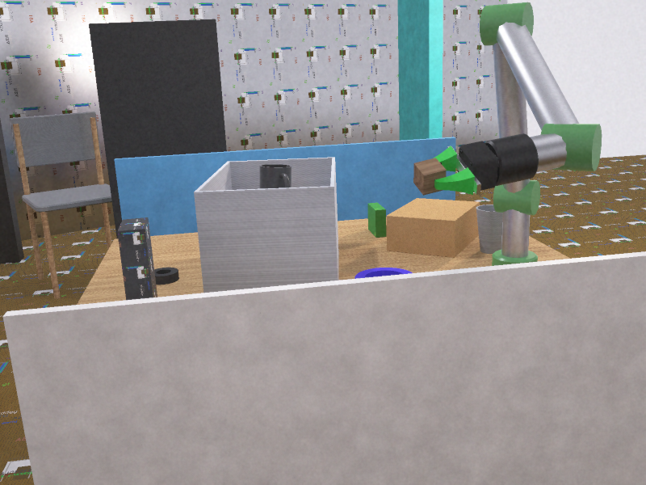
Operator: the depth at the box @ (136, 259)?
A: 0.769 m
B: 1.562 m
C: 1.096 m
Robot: C
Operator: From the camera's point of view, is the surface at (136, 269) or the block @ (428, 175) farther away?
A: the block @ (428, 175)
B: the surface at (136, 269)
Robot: B
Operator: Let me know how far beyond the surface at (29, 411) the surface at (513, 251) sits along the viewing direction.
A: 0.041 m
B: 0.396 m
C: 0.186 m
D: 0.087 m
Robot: B
